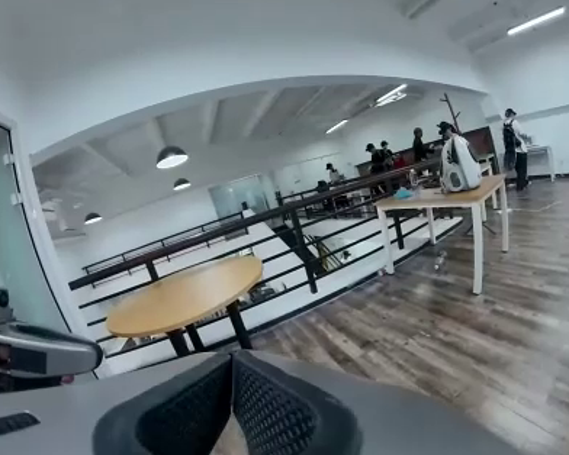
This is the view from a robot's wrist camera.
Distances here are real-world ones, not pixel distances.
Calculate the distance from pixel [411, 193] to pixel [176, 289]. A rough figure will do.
I get 220 cm.
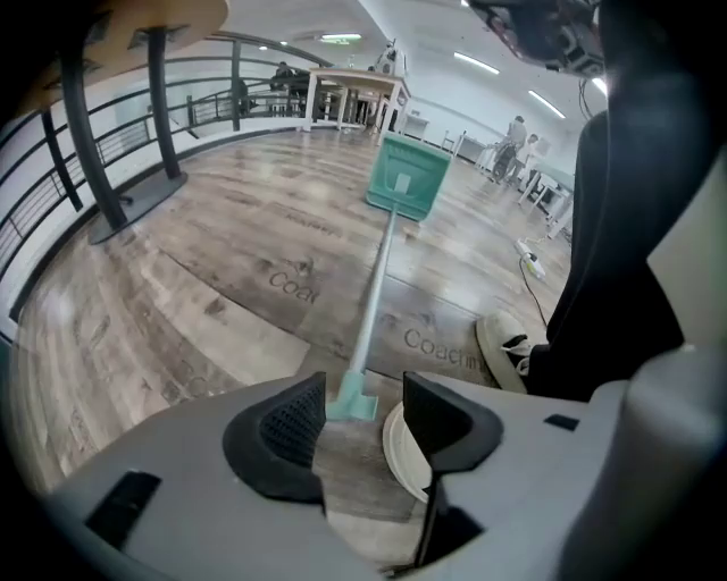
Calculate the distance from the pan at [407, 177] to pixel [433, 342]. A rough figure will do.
I get 54 cm.
